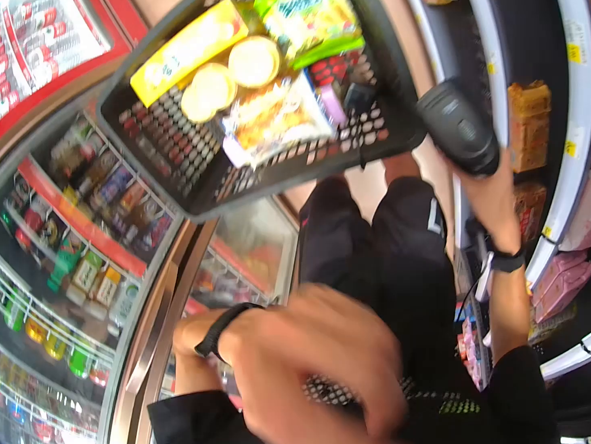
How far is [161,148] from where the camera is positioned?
47.0 cm

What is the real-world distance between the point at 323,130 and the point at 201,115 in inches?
9.82

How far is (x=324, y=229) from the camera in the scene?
1.714 ft

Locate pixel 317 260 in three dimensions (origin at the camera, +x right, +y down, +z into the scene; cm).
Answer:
(4.3, 7.6, 48.2)

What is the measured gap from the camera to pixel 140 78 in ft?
1.040

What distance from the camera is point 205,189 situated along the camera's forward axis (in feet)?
1.841

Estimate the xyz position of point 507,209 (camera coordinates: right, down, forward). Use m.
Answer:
(0.219, -0.012, 0.187)

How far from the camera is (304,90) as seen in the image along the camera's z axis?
0.354 m

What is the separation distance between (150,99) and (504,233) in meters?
0.559

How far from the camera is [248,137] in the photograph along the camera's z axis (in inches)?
16.90

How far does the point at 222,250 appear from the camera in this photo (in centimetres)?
100.1

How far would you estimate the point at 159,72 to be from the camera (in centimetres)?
31.0

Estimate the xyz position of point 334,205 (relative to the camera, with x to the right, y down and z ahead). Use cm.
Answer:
(8.9, -3.6, 55.9)

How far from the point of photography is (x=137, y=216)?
0.717 meters

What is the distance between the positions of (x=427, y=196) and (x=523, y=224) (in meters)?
0.404
